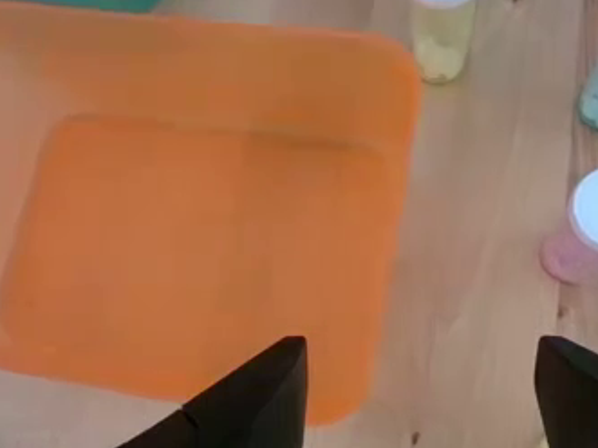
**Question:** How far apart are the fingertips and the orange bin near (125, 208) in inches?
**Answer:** 7.7

